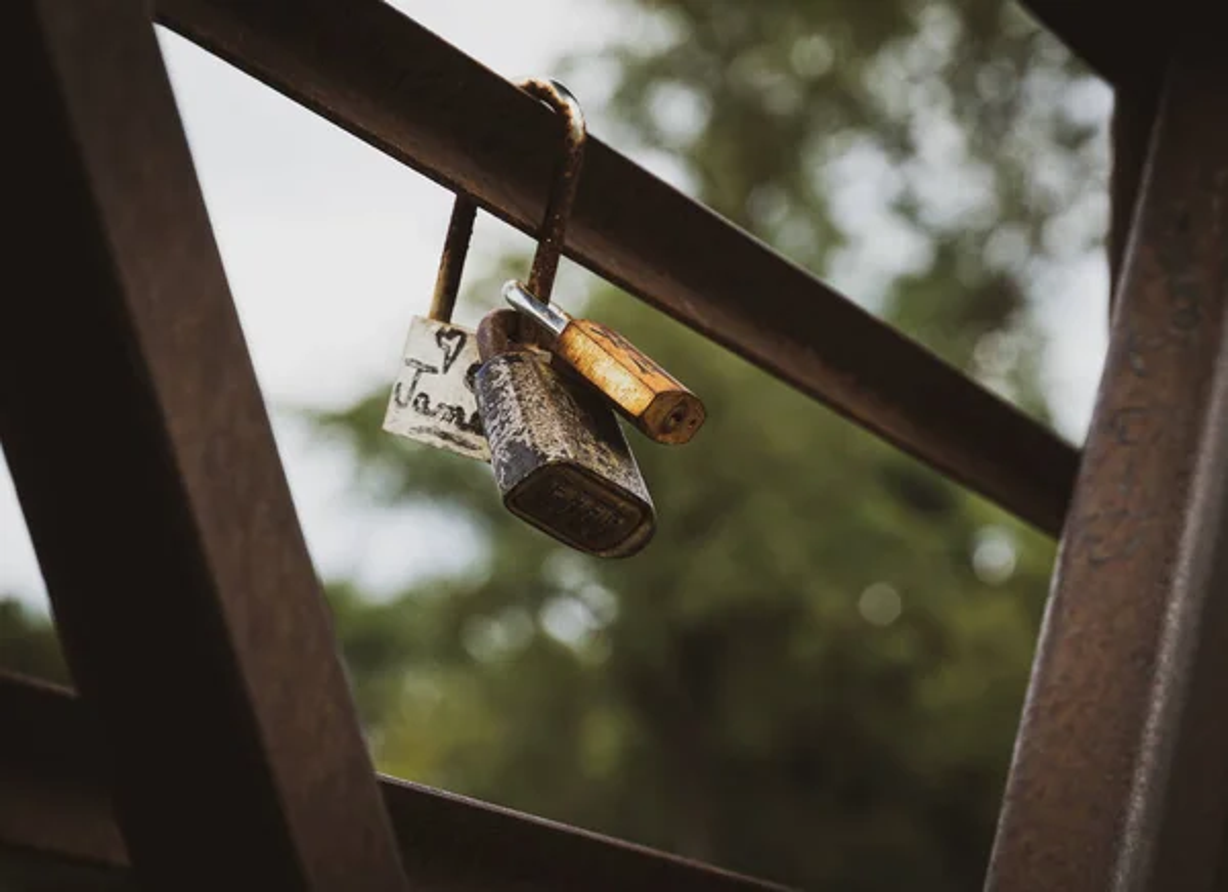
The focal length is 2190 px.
For the point at x=39, y=117 and the padlock body @ x=561, y=457, which is farther from the camera?
The padlock body @ x=561, y=457
what depth is the point at x=246, y=610 at
A rough figure will do.
458 millimeters
Tell me how far it is between the point at x=39, y=117 and the padlock shackle @ x=559, y=187. A rough figure will do.
214 millimeters
How far apart, point to point, are the padlock body @ x=561, y=457 and the point at x=246, y=610? A rough figure will do.
123 millimeters
What's the depth to the padlock shackle @ x=559, y=187? A rough figure will do.
641 millimeters
Work out how far the point at x=68, y=442 is from the camera's viewpoint. A rough figure will do.
462 millimeters
Q: distance between the point at x=1098, y=575 and the point at x=68, y=442? A rough figure will do.
311 millimeters
What's the depth to the point at x=1098, y=575? A rough figure will do.
635 millimeters
